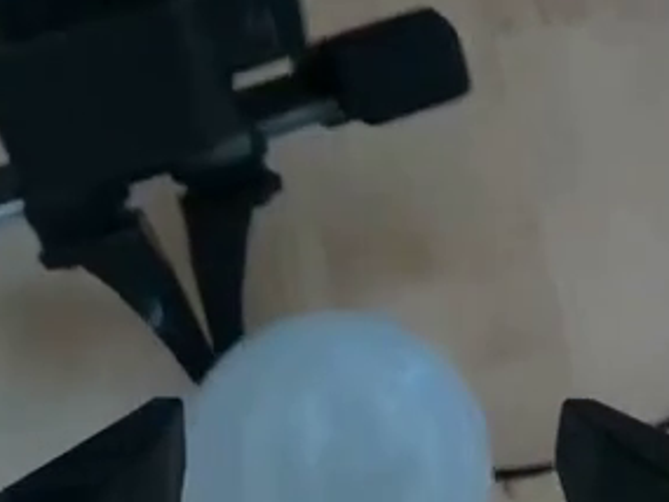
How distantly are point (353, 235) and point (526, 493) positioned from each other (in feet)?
0.382

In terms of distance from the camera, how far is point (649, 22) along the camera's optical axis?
0.334 meters

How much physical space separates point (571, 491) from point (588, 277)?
0.213m

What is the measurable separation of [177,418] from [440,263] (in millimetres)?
211

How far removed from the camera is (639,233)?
308 millimetres

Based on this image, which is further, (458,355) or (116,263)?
(458,355)

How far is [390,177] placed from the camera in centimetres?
30.9

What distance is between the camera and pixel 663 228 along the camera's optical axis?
31.0 centimetres

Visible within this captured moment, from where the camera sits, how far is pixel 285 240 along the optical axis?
29.9 centimetres

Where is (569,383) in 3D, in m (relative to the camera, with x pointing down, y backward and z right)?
(0.051, -0.291, 0.088)

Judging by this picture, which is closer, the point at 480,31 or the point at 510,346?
the point at 510,346

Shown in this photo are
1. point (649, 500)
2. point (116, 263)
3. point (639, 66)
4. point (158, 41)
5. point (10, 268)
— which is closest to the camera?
point (649, 500)

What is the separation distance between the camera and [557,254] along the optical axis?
0.999ft

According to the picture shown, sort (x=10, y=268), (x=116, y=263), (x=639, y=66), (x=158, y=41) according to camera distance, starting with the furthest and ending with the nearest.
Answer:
1. (x=639, y=66)
2. (x=10, y=268)
3. (x=116, y=263)
4. (x=158, y=41)

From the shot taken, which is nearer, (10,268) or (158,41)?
(158,41)

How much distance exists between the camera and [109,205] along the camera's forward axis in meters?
0.212

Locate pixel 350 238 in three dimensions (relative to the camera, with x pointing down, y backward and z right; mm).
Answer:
(-5, -301, 6)

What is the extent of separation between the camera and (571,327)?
297mm

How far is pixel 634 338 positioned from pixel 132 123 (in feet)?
0.702

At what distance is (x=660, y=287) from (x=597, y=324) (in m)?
0.030

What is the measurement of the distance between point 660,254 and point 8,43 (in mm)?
250

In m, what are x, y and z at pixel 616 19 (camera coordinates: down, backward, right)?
(-0.097, -0.333, 0.118)

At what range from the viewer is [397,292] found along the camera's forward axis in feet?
0.972
